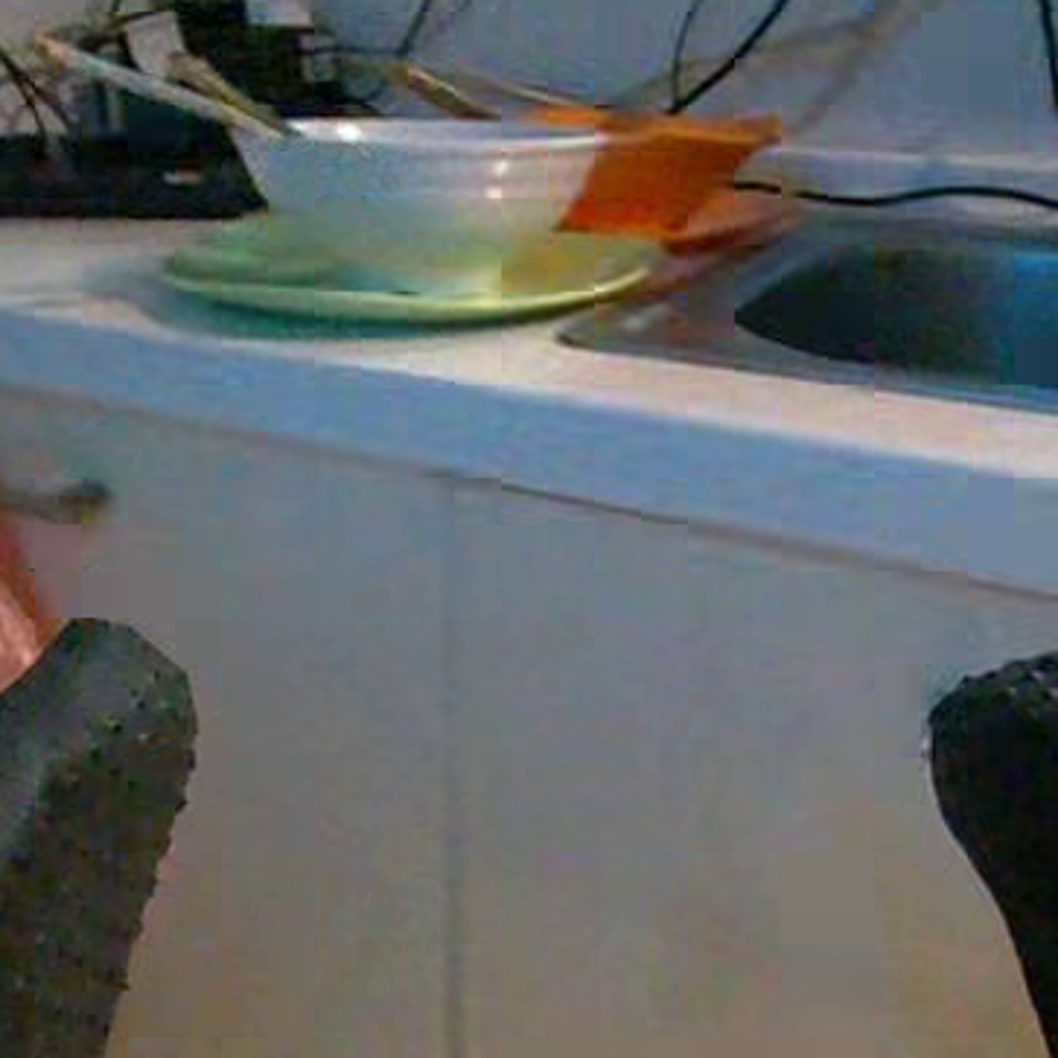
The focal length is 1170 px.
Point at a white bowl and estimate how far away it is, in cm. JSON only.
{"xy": [426, 202], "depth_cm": 46.4}
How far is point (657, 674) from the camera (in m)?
0.414
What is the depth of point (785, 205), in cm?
76.0
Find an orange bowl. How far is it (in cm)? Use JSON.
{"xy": [671, 187], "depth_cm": 62.9}
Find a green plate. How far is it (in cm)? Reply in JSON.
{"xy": [246, 266], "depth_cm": 50.1}
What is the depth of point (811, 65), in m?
0.771
